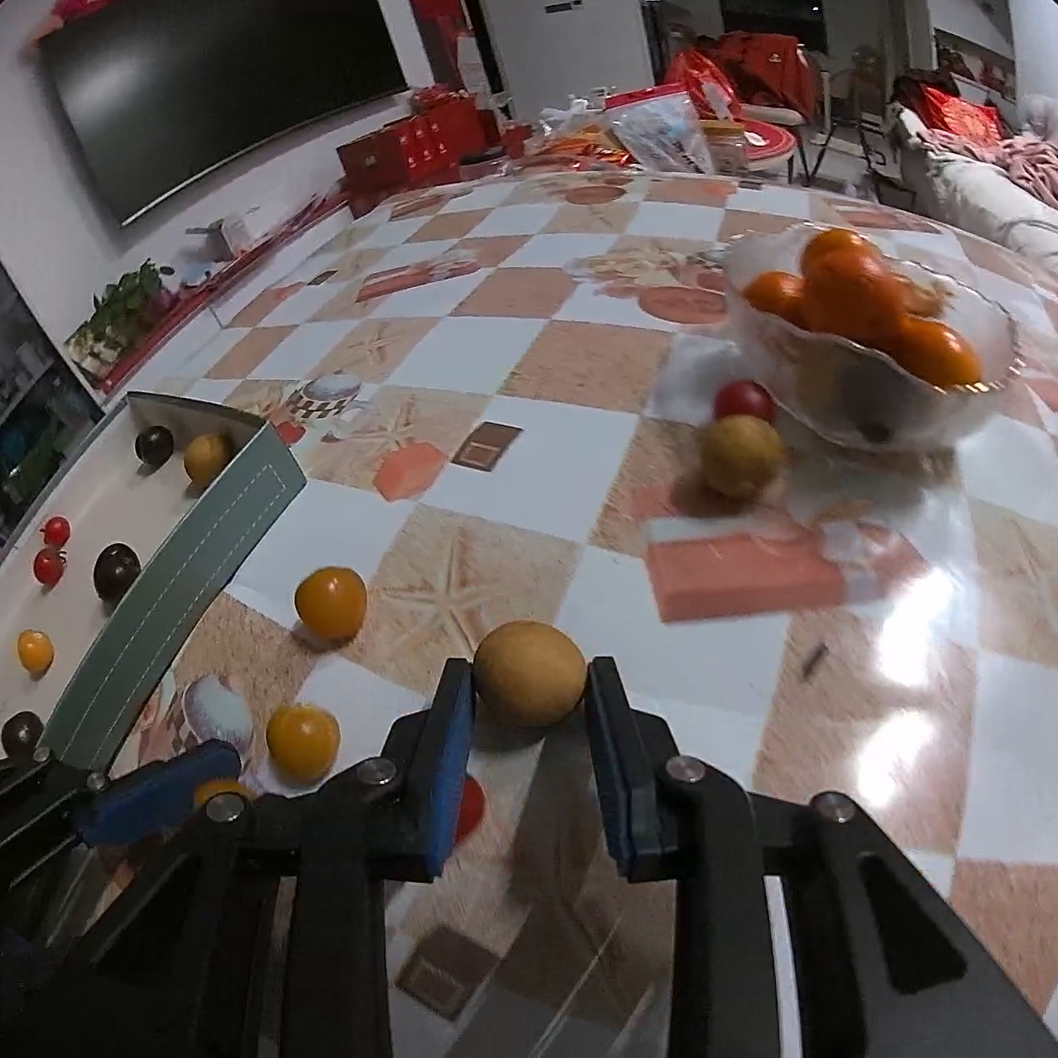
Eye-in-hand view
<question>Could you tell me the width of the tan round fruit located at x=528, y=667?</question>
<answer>1.0 inches</answer>
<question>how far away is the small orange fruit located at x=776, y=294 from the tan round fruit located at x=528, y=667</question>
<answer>6.1 inches</answer>
